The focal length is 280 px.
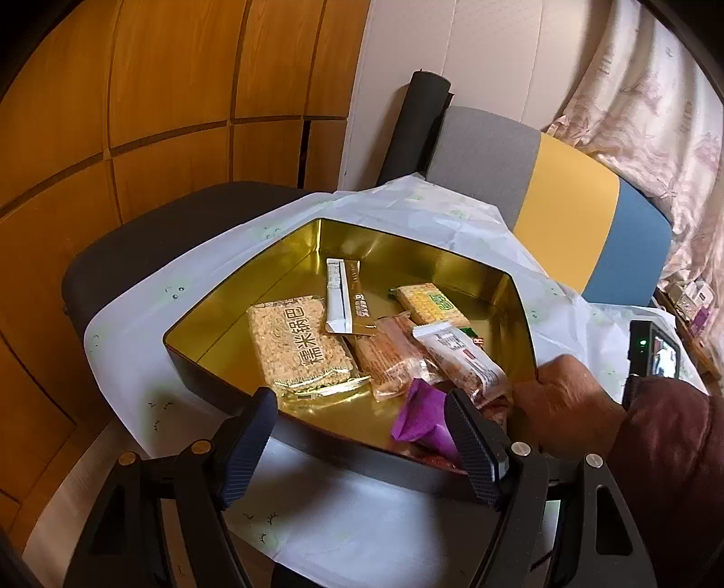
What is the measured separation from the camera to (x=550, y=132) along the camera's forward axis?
77.4 cm

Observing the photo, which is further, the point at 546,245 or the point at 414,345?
the point at 546,245

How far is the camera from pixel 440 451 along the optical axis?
0.165 m

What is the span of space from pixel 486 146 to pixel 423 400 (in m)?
1.016

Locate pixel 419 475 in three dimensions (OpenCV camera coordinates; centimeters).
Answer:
(3.4, 9.1, 13.7)

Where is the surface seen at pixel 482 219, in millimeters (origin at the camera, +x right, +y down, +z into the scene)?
(323, -253, 650)

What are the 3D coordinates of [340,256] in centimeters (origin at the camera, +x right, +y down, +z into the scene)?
(-2.6, -8.3, 38.6)

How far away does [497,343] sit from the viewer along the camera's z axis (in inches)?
11.36

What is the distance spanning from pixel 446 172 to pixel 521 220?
1.087 feet

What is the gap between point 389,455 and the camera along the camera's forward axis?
0.130 meters

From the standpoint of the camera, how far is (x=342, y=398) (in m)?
0.216

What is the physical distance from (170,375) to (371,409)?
0.588 feet

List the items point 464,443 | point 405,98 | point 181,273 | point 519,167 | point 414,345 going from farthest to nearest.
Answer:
point 405,98
point 519,167
point 181,273
point 414,345
point 464,443

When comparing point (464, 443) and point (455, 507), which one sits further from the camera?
point (455, 507)

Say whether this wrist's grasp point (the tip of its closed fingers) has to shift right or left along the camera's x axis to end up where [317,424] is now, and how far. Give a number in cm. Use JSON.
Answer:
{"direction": "left", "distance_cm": 3.1}

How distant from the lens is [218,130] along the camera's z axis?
0.581m

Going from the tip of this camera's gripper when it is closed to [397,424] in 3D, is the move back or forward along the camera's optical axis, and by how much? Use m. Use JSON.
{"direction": "forward", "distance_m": 0.051}

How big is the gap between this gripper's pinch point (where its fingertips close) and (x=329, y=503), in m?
0.093

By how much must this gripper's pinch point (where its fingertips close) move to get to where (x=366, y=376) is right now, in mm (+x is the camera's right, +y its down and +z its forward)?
(6, 15, 92)

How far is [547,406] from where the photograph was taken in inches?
6.29

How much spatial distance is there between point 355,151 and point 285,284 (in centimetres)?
125.0

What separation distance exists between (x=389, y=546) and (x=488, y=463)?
12.4cm

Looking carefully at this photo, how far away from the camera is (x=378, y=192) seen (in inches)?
26.53

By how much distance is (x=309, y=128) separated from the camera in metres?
0.945

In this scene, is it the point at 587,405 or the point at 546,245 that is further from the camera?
the point at 546,245

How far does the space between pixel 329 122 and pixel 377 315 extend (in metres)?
1.159

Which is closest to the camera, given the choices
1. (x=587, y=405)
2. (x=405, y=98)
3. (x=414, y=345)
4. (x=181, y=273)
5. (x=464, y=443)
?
(x=464, y=443)
